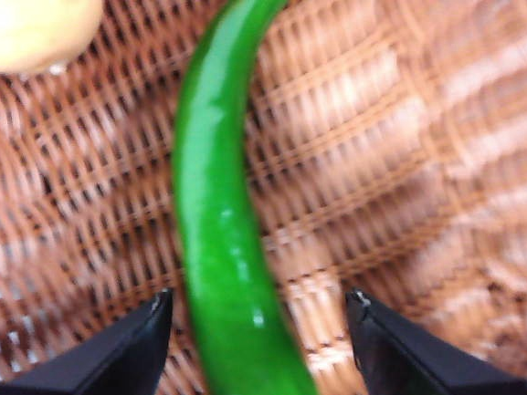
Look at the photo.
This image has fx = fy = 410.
Q1. If the wrist rolled 180 degrees so the camera is upside down, would the pepper @ 227,265 show up to the right or left of the potato @ 26,33?
A1. Left

Q2. Picture this frame reflected across its horizontal center line. On which side of the pepper @ 227,265, left or right, does the potato @ 26,33 land?
A2. Left

Q3. If the camera pans left, does the basket @ 399,181 leave the frame earlier or later than whatever is at the centre right now?
A3. Earlier

